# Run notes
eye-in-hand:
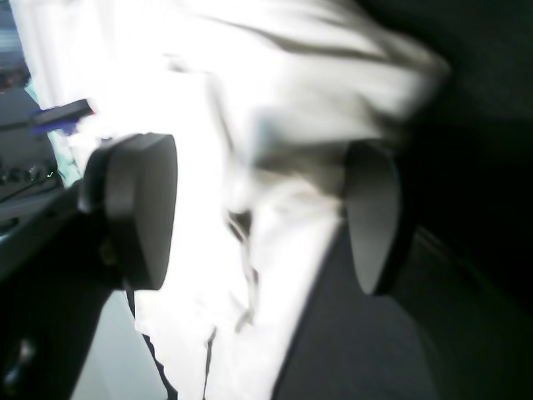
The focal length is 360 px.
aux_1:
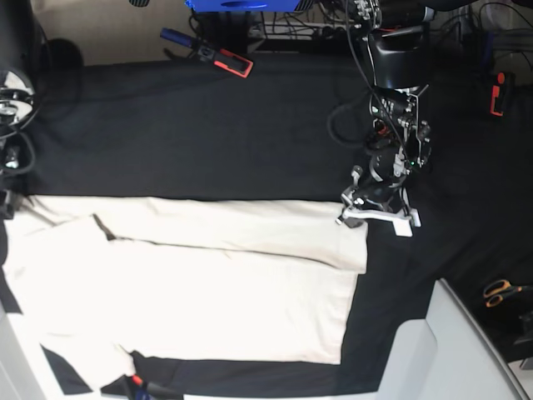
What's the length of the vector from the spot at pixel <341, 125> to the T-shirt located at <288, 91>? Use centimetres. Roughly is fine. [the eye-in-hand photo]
3 centimetres
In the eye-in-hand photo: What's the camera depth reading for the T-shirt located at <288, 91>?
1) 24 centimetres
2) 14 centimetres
2
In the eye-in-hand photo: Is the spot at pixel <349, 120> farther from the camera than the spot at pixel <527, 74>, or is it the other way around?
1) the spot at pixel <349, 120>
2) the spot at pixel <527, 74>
1
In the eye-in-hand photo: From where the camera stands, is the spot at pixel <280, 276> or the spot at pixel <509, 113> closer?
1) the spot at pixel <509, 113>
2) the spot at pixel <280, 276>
1
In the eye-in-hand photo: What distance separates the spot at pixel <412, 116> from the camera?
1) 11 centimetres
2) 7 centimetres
1
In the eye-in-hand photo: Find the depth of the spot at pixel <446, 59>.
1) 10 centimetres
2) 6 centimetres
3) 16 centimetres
1
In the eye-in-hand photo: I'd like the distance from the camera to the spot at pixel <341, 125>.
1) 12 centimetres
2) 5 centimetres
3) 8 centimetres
1
